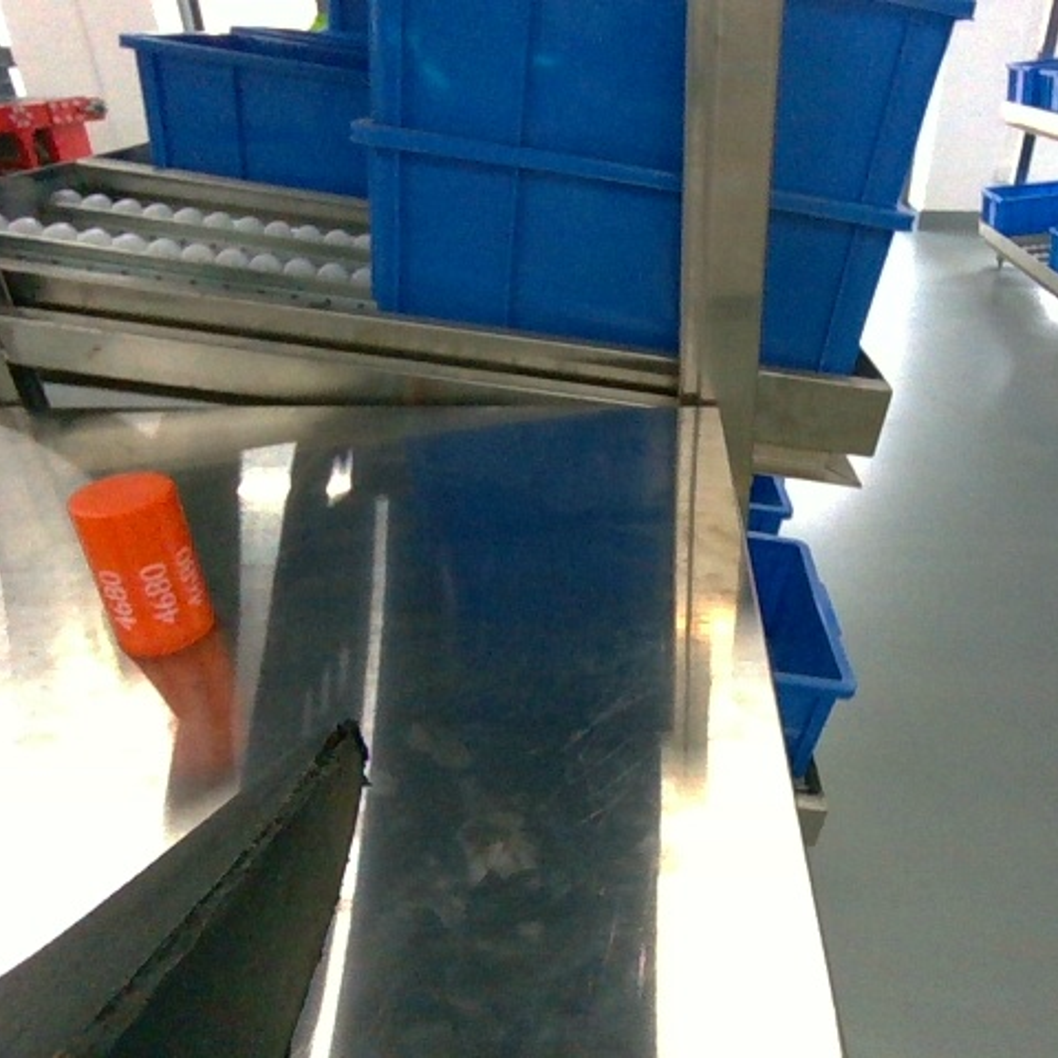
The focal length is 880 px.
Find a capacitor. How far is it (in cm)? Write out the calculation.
Location: (144, 563)
Endpoints: (114, 474), (174, 655)
Apparent size = √((174 − 114)² + (655 − 474)²) = 191 px
Actual size ≈ 9.6 cm
Distance from the camera = focal length × actual size ÷ apparent size = 880 × 9.6 ÷ 191 = 44.2 cm
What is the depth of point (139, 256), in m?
0.923
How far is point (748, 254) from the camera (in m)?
0.689
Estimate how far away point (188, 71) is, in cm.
112.2
